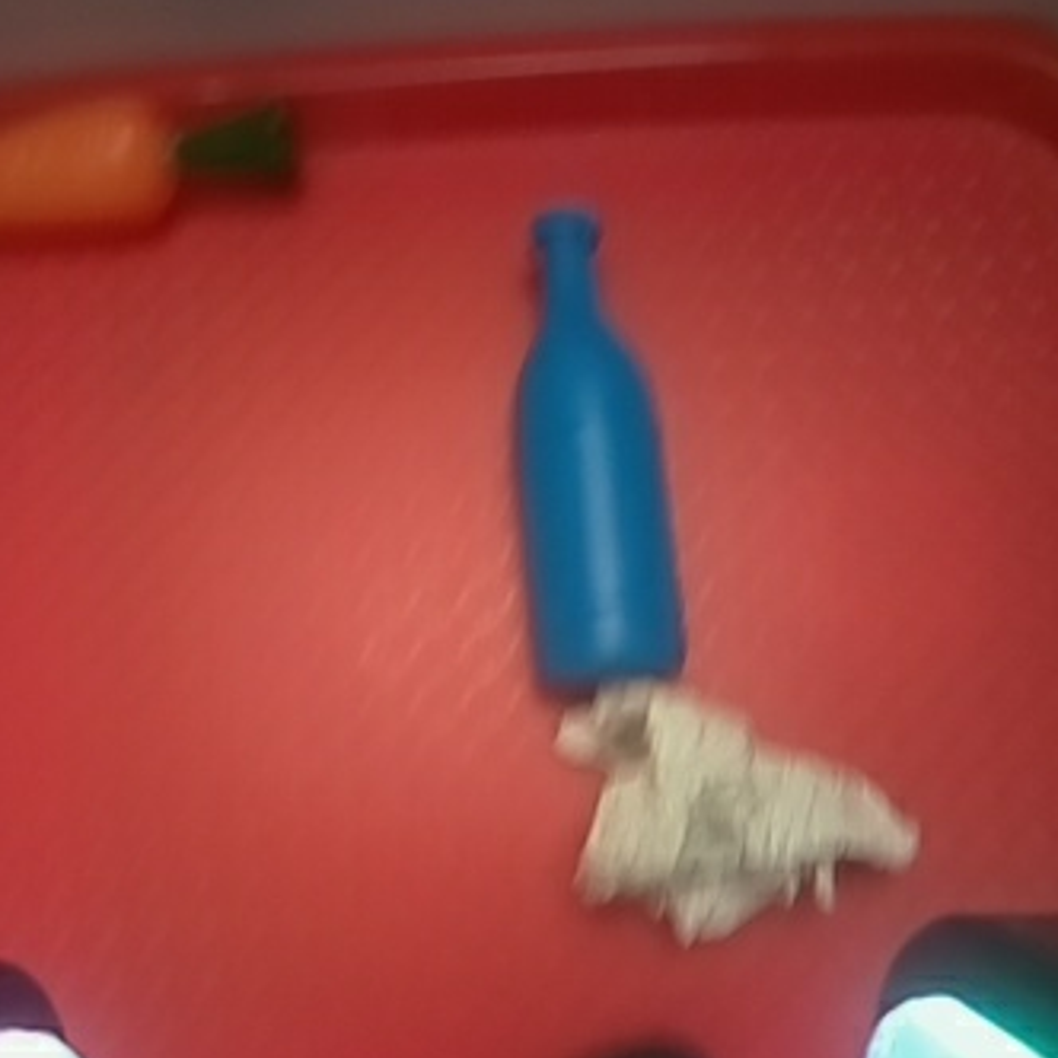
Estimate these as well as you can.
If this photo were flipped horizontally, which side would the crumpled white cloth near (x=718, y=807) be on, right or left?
left
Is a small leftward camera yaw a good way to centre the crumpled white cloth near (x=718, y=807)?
no
